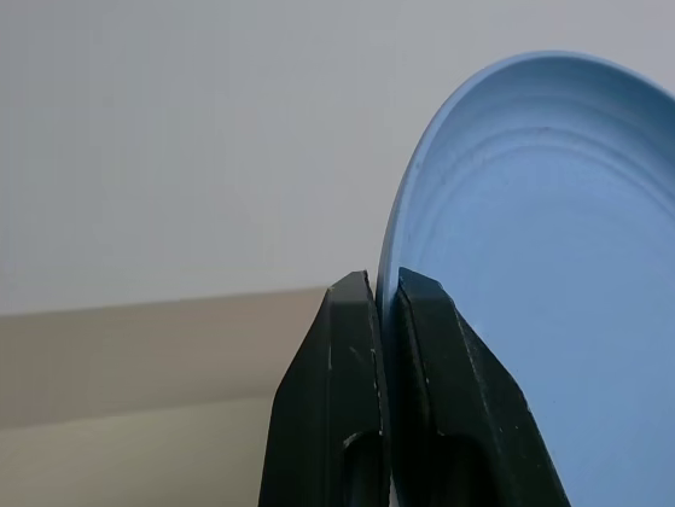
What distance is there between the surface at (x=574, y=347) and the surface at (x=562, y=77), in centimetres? 8.8cm
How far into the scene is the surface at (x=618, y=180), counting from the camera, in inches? 6.7in
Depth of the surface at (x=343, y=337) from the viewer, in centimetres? 7.1cm
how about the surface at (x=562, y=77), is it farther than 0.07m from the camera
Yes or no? yes
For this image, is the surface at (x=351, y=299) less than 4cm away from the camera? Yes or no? no
